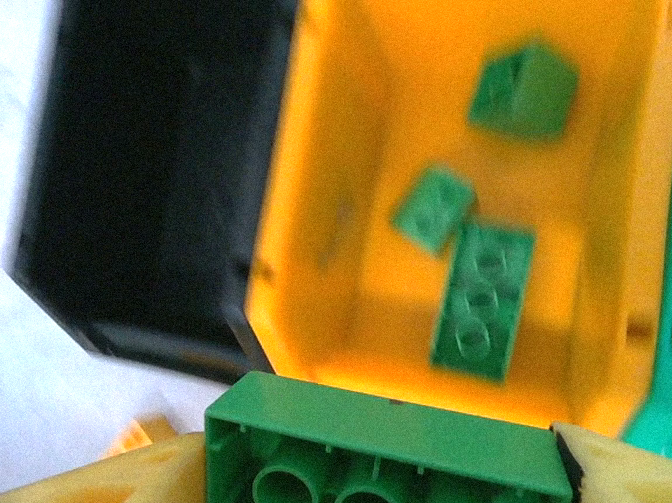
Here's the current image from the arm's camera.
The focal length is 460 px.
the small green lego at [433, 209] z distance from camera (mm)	191
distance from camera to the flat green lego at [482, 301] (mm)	188
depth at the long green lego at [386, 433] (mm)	80
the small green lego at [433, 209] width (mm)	26
